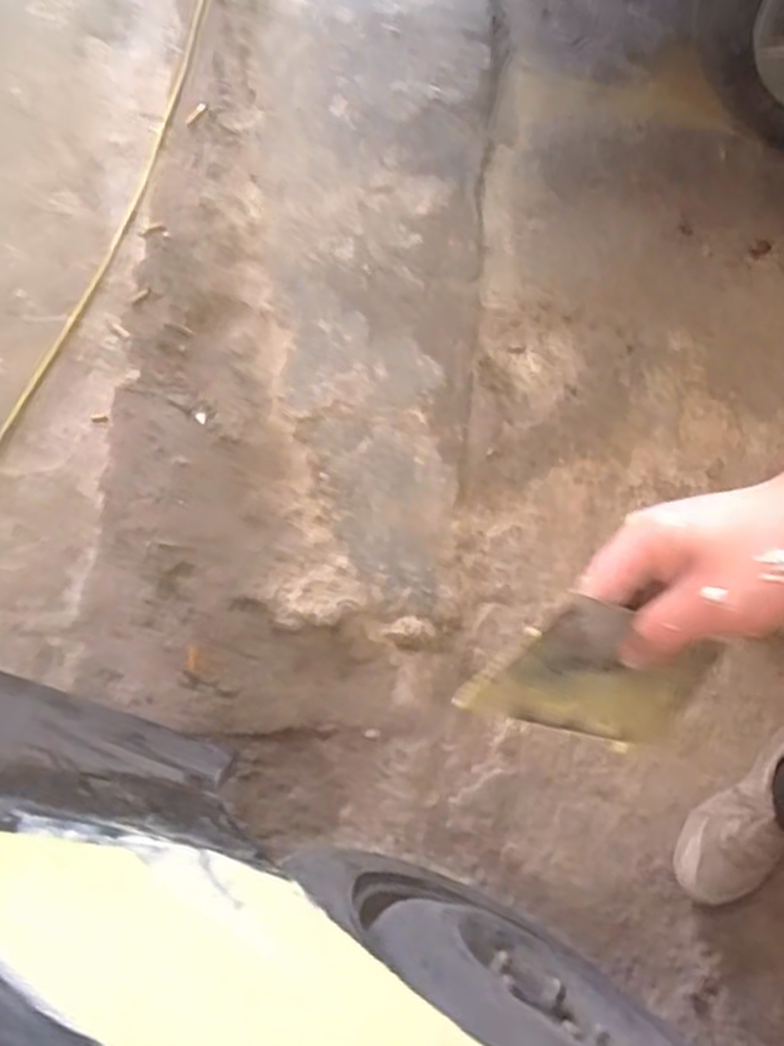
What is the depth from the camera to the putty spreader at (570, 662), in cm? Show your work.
Opposite edges: (453, 701), (721, 649)
Physical size across the view ≈ 13.9 cm
Size in pixels = √((721 - 453)² + (701 - 649)²) = 273 px
Focal length ≈ 800 px
Depth = focal length · physical size / size in pixels = 800 · 13.9 / 273 = 40.7 cm
